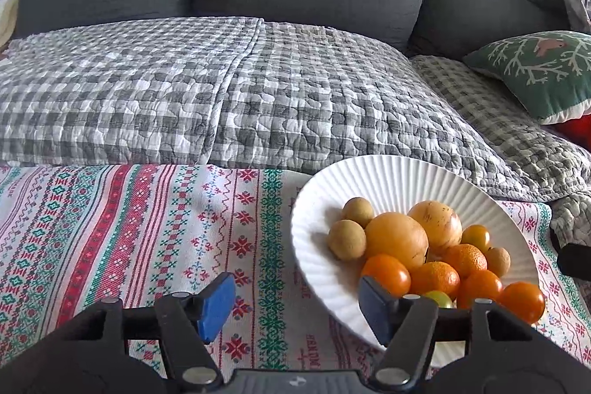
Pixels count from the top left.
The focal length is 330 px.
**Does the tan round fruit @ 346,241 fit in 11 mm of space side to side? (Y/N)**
N.

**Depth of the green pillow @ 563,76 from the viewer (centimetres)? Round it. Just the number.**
35

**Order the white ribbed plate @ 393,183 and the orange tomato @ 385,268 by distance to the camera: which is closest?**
orange tomato

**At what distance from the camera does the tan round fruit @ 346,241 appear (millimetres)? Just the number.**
217

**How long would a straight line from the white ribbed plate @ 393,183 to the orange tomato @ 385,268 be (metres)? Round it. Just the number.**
0.11

